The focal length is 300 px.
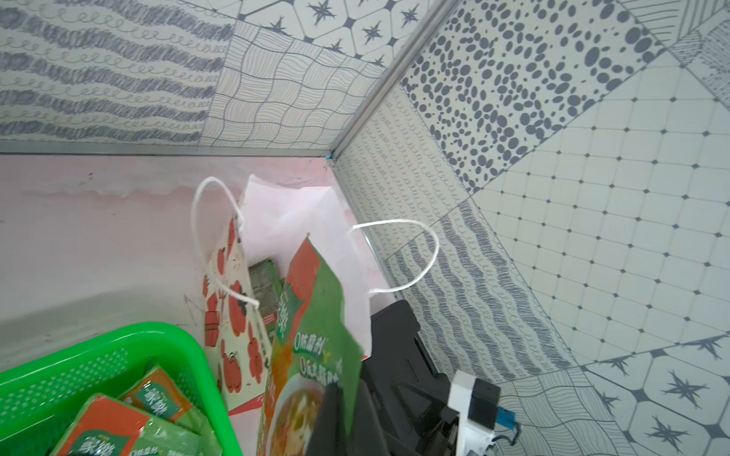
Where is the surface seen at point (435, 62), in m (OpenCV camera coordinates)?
(0.154, -0.347, 0.688)

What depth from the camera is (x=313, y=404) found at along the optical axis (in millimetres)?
96

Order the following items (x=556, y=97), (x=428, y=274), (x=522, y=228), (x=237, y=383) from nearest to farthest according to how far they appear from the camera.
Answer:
(x=237, y=383), (x=556, y=97), (x=522, y=228), (x=428, y=274)

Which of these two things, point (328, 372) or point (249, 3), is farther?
point (249, 3)

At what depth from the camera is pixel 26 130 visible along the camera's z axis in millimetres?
426

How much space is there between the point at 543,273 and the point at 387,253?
378mm

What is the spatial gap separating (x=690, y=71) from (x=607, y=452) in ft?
1.930

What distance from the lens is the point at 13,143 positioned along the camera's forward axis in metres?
0.421

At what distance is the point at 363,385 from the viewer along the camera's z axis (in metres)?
0.091

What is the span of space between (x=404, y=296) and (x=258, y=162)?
19.75 inches

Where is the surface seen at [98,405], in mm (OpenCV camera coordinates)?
(-281, 176, 297)

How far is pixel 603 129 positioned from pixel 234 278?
588 mm

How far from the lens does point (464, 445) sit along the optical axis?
320 millimetres

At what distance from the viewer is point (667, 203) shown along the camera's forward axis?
1.544 ft

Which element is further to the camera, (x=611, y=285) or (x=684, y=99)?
(x=611, y=285)

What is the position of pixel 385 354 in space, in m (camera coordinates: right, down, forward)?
(0.036, 0.222, 0.569)

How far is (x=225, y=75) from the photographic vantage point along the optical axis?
0.524m

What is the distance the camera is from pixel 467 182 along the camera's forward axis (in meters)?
0.671

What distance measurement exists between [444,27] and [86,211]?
0.746 m

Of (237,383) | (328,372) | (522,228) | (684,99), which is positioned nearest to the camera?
(328,372)

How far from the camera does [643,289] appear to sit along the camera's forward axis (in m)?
0.502

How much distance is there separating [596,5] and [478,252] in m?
0.430
